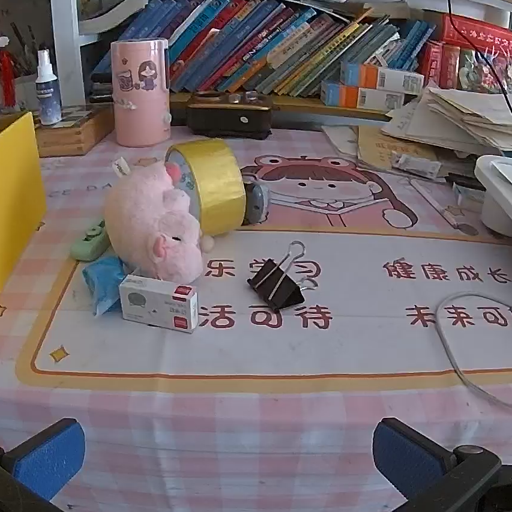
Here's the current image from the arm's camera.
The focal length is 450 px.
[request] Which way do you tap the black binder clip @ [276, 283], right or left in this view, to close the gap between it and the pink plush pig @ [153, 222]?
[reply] left
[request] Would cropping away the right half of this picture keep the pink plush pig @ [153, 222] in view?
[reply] yes
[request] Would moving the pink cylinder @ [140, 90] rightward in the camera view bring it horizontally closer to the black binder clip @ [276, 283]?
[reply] yes
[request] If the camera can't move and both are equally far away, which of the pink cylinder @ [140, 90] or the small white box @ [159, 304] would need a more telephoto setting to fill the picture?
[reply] the small white box
